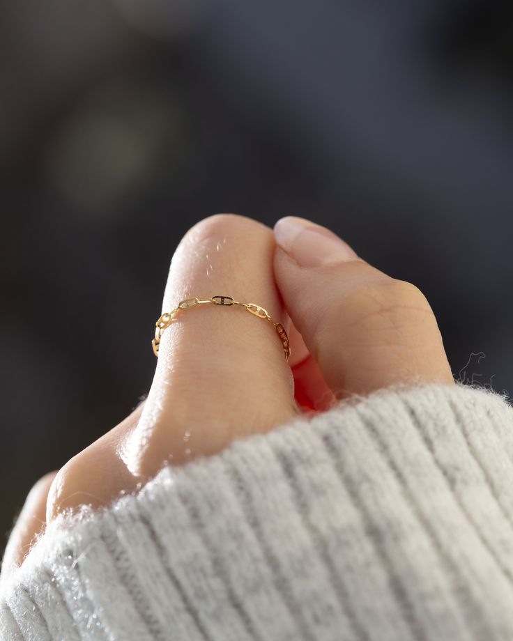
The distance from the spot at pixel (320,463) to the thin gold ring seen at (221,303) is 0.030 m.
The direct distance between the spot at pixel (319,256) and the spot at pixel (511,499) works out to 0.047 m.
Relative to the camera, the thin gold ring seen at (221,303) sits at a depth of 0.136 m.
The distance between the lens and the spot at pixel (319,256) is 0.148 m.
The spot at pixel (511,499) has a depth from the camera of 0.121 m.
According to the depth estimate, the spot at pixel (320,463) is 0.116 m from the camera.
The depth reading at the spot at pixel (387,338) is 0.130 m.
